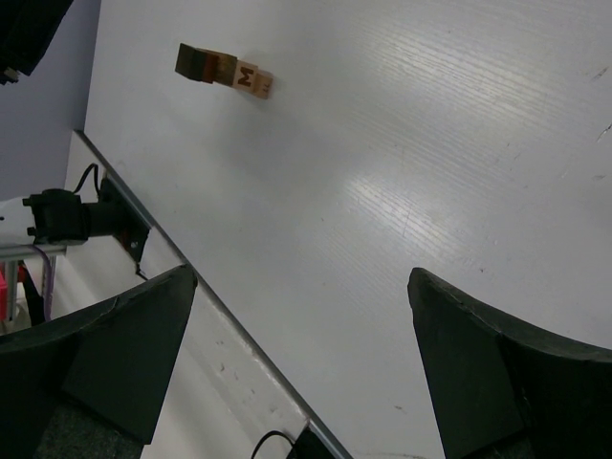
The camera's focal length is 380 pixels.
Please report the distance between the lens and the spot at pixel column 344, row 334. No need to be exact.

around 39 centimeters

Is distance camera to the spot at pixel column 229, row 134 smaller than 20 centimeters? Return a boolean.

false

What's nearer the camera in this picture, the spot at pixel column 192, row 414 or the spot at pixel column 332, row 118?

the spot at pixel column 332, row 118

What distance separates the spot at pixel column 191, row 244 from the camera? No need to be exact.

around 56 centimeters

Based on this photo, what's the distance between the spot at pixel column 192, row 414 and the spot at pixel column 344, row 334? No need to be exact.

around 37 centimeters

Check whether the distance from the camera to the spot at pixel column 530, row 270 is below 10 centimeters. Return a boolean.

false

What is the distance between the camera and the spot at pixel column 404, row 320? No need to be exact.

around 34 centimeters

